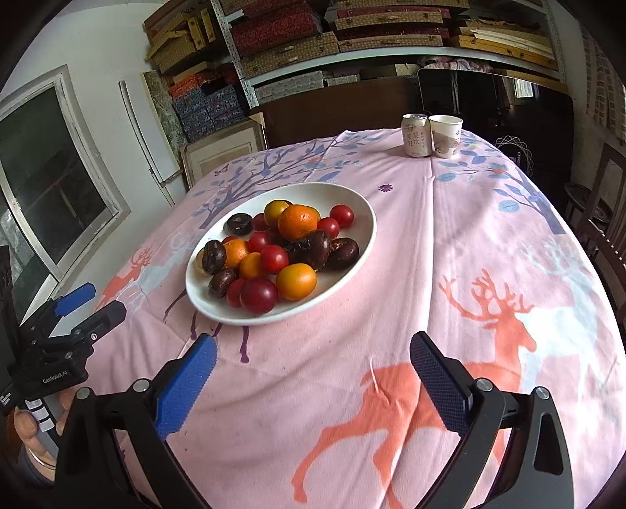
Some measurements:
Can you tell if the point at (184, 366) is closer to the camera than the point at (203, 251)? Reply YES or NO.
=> YES
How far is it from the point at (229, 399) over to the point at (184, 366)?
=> 14.5 centimeters
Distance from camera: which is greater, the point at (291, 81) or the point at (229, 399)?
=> the point at (291, 81)
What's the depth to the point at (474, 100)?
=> 82.4 centimeters
